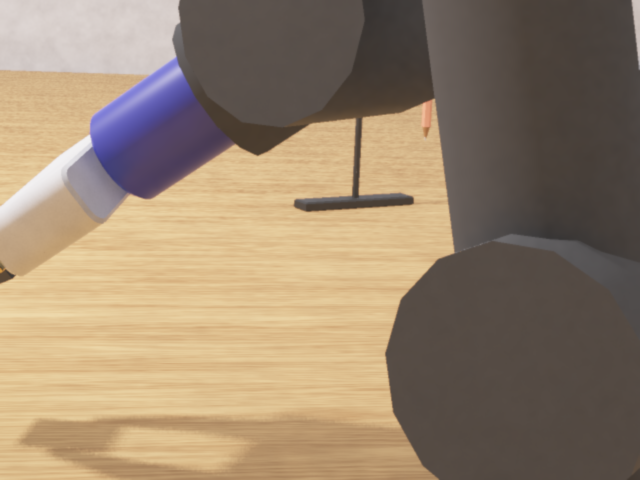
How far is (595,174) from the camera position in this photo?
0.42 metres

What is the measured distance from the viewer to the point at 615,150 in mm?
429

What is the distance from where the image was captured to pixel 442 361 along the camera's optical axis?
0.44m

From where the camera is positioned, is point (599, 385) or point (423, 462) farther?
point (423, 462)

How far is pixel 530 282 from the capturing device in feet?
1.35

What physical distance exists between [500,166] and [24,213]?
0.26m

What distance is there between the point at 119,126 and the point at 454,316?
0.792ft

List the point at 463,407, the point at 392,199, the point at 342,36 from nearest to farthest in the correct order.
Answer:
the point at 463,407 < the point at 342,36 < the point at 392,199

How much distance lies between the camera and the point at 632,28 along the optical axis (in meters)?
0.44

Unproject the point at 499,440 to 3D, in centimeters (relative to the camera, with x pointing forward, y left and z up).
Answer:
(42.9, -6.6, -7.4)

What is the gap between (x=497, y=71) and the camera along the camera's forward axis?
426mm

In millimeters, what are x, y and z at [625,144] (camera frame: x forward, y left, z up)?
(431, -113, 35)

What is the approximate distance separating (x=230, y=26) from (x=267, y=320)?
42.3 centimetres

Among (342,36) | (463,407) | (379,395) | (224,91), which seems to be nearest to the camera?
(463,407)

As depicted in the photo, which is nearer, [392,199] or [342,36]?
[342,36]

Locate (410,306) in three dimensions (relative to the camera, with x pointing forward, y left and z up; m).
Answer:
(0.441, -0.034, -0.025)

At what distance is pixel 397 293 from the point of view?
1.04 m

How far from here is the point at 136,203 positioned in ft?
4.67

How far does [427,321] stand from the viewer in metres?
0.44

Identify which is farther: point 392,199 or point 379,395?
point 392,199

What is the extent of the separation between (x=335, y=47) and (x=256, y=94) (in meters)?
0.05

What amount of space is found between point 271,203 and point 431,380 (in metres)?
1.03

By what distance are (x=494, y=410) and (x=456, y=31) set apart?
14.1cm
